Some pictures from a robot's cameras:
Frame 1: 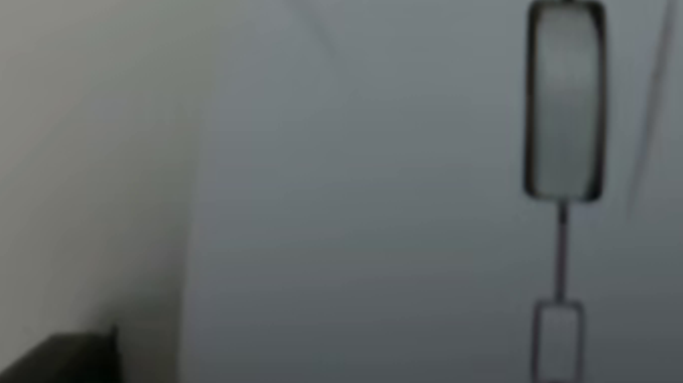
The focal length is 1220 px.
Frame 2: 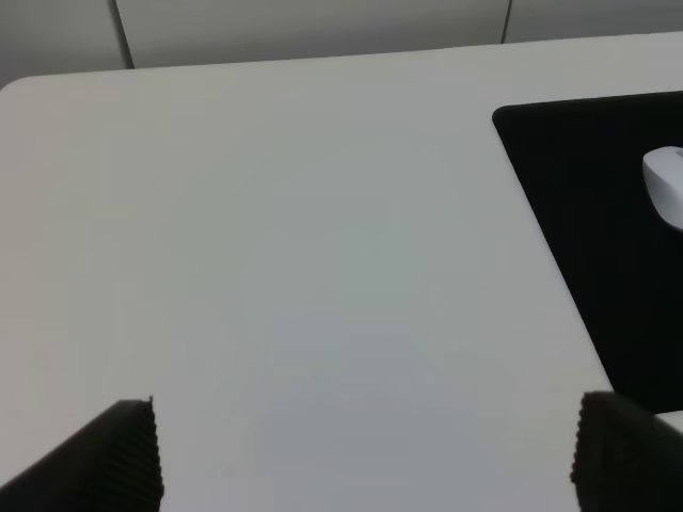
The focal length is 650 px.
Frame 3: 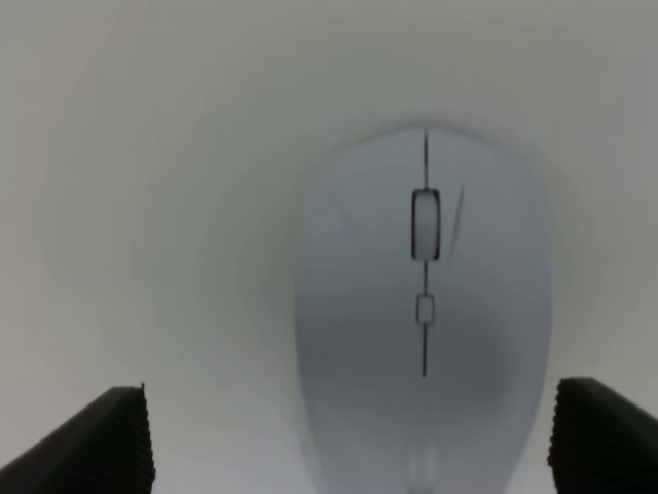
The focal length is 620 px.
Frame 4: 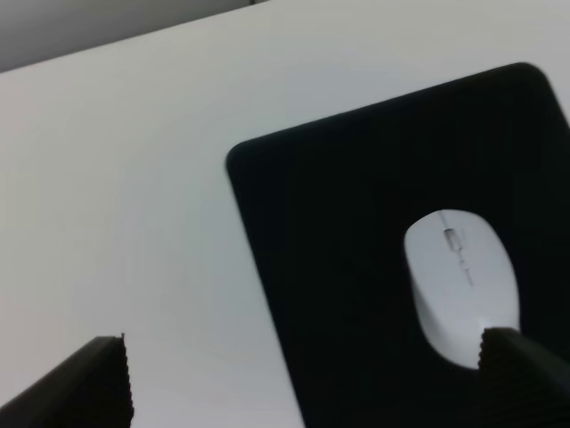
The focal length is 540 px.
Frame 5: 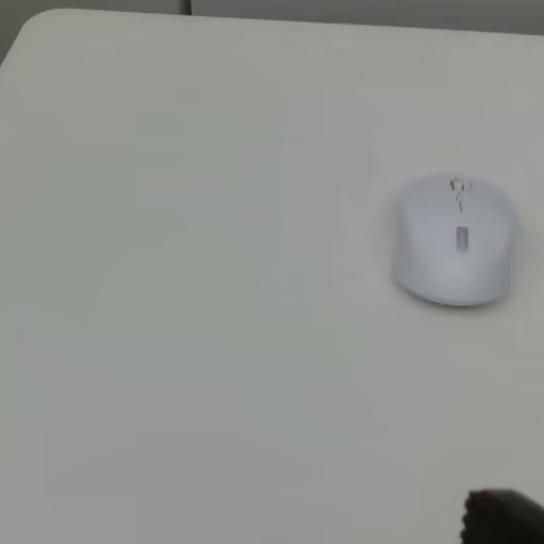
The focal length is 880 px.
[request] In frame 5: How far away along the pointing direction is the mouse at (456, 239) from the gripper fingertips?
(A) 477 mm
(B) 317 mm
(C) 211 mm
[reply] B
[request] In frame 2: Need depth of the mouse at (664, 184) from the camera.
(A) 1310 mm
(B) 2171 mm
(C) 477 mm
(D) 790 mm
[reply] C
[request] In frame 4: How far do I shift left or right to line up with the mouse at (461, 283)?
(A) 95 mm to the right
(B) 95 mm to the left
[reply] A
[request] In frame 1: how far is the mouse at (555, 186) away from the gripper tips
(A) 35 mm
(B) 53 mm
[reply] A
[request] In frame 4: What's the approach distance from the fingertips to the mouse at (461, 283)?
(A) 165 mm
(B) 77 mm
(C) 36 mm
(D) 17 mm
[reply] A
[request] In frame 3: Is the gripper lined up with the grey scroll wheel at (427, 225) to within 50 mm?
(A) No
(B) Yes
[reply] B
